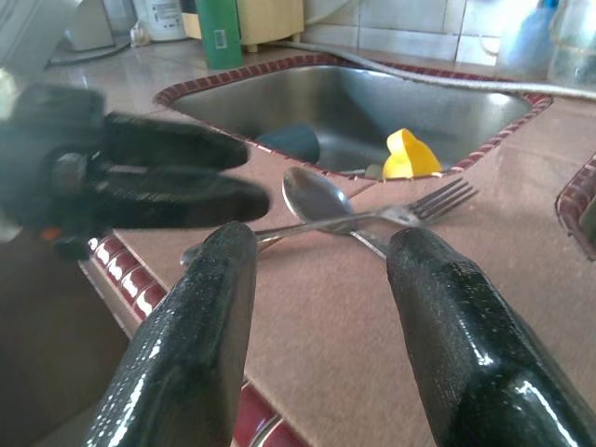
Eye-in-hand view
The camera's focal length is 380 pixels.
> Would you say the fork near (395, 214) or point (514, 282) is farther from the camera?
the fork near (395, 214)
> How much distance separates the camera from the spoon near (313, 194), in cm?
about 22.6 cm
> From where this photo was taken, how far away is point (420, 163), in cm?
about 41.7 cm
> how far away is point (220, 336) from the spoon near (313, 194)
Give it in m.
about 0.170 m
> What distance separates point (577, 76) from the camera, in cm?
about 38.5 cm
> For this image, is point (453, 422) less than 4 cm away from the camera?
no
